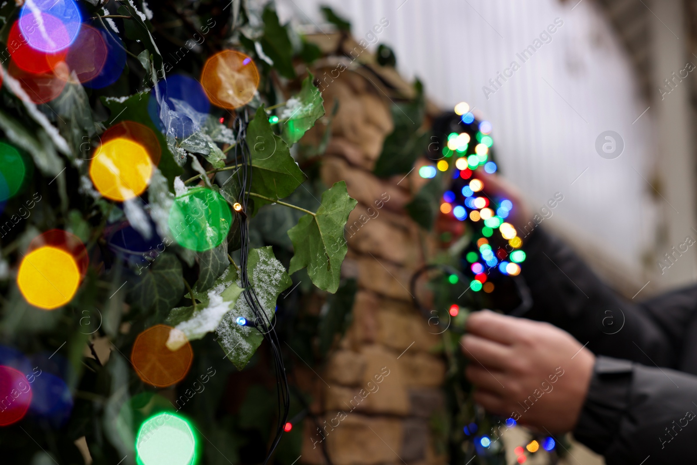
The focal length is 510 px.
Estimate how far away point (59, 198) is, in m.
0.406
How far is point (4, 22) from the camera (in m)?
0.350
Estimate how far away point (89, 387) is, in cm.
43.8
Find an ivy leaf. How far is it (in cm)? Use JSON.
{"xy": [267, 296], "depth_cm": 32.7}
